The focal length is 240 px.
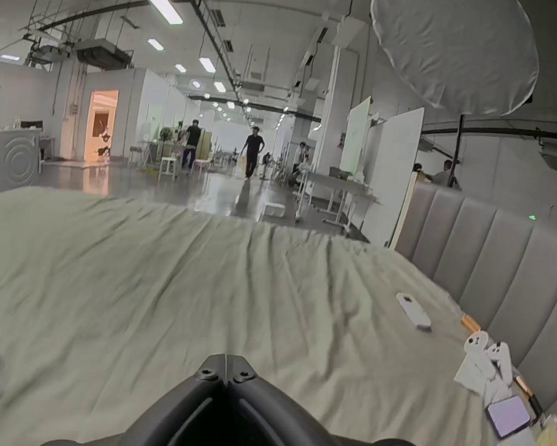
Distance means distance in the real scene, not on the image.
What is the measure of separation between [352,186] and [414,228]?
2.520 m

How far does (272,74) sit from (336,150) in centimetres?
357.4

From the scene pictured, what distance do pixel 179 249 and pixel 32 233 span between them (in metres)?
0.417

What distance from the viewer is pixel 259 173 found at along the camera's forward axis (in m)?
6.952

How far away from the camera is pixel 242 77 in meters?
7.088

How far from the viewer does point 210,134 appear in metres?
6.495

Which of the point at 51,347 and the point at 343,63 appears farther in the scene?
the point at 343,63

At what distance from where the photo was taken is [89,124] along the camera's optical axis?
18.011 ft

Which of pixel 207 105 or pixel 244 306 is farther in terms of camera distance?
pixel 207 105

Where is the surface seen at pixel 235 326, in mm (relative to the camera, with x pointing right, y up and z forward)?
(-64, -160, 350)

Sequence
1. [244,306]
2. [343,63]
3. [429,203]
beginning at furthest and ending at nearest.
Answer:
[343,63]
[429,203]
[244,306]

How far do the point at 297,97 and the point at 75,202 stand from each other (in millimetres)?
7574

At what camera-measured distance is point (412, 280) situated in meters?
0.765

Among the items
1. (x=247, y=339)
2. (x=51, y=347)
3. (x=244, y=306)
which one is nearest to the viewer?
(x=51, y=347)

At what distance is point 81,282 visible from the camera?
12.54 inches

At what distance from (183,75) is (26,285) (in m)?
8.464

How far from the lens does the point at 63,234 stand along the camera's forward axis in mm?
455

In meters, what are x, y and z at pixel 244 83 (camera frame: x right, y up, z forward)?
(-0.895, 4.474, 7.036)

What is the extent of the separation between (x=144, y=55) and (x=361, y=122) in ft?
21.992

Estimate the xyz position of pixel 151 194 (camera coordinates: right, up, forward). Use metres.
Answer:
(-1.865, 0.470, 3.295)

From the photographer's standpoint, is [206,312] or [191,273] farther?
[191,273]

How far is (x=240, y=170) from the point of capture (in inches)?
267.85

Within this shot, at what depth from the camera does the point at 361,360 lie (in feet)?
1.132
